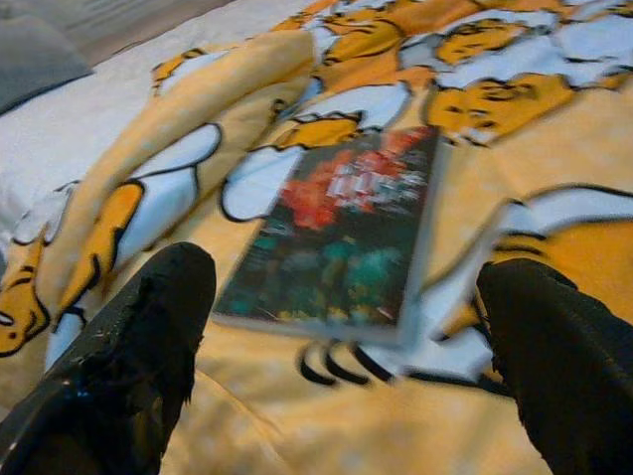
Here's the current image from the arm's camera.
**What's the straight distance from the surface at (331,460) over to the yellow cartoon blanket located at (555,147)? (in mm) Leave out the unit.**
257

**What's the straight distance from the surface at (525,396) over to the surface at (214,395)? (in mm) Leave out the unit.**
199

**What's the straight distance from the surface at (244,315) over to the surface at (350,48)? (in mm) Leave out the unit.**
459

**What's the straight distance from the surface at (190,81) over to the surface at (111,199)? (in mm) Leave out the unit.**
167

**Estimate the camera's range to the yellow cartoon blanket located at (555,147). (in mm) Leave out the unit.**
290

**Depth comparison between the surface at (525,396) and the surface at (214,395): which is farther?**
surface at (214,395)

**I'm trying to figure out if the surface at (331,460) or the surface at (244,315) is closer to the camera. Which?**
surface at (331,460)

